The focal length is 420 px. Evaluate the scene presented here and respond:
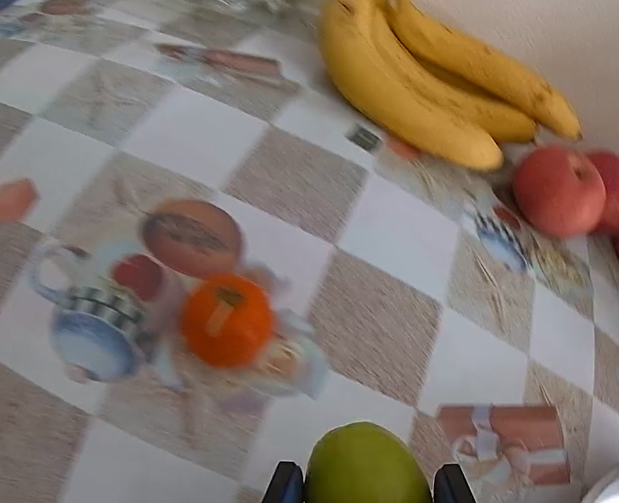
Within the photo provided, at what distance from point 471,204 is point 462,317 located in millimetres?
91

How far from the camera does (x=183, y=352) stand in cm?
16.7

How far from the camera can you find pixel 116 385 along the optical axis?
151 millimetres

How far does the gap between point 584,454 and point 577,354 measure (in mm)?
70

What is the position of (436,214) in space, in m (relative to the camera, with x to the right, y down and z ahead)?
(0.077, -0.025, 0.252)

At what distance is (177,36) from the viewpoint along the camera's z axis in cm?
28.2

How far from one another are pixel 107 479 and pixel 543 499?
0.223 meters

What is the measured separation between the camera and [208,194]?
0.210m

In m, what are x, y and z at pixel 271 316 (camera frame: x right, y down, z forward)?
(-0.015, 0.025, 0.162)

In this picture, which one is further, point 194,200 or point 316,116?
point 316,116

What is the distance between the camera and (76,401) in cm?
14.3

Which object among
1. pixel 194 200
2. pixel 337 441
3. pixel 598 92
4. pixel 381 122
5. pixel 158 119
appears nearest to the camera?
pixel 337 441

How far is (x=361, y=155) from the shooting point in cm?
25.6

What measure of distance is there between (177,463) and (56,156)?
0.565 ft

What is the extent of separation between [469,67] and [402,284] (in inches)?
7.46

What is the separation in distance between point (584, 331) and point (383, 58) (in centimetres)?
24.2

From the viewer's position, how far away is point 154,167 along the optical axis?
210mm

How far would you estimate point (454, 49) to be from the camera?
0.277 metres

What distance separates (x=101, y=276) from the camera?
0.173m

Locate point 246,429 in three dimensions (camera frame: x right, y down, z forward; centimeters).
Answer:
(-2.7, 7.1, 15.7)

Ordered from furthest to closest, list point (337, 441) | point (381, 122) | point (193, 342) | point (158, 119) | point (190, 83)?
point (381, 122), point (190, 83), point (158, 119), point (193, 342), point (337, 441)

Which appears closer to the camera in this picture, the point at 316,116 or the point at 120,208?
the point at 120,208

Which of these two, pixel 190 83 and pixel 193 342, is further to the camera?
pixel 190 83
